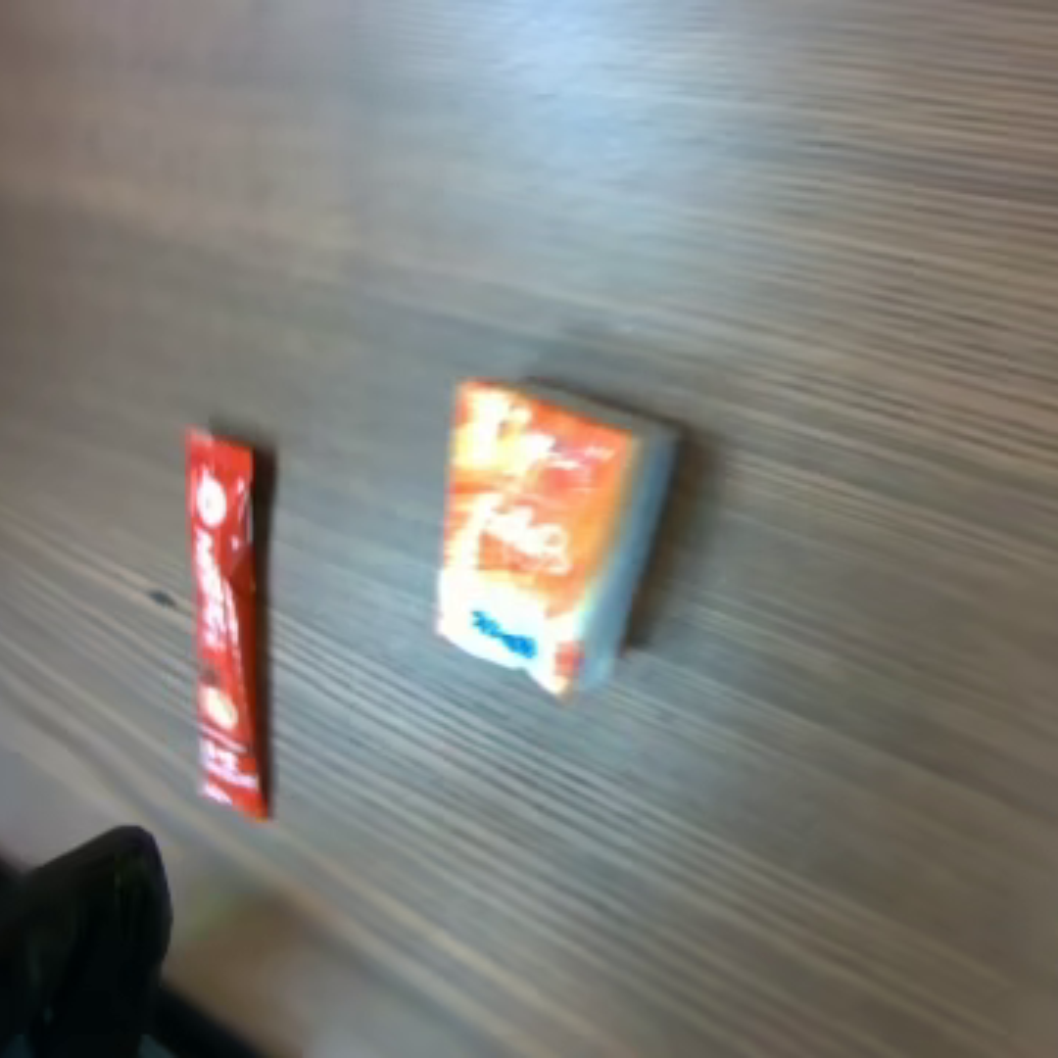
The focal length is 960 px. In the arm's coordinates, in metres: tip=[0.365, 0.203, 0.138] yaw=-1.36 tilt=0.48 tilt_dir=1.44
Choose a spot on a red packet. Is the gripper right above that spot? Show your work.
Red packet: pixel (216, 456)
Where the gripper would land: (906, 524)
Error right in the image: about -0.228 m
Error up in the image: about -0.003 m
Image right, in the arm's axes = (cos(yaw), sin(yaw)) = (cos(-1.36), sin(-1.36)) = (0.209, -0.978)
Image up, in the arm's axes = (-sin(yaw), cos(yaw)) = (0.978, 0.209)
Move = error right * image right + error up * image up = -0.228 * (0.209, -0.978) + (-0.003) * (0.978, 0.209) = (-0.051, 0.222) m
Target = tip + move = (0.365, 0.203) + (-0.051, 0.222) = (0.314, 0.425) m
Length of the move = sqrt((-0.051)^2 + 0.222^2) = 0.228 m
Lined up (within 0.02 m)? 0.228 >= 0.02, so no
